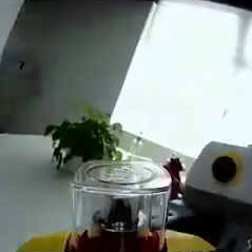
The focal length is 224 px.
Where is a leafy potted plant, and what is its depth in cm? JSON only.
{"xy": [82, 139], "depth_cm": 101.7}
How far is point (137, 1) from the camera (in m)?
2.62
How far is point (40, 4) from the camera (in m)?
3.33
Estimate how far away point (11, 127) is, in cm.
333.3
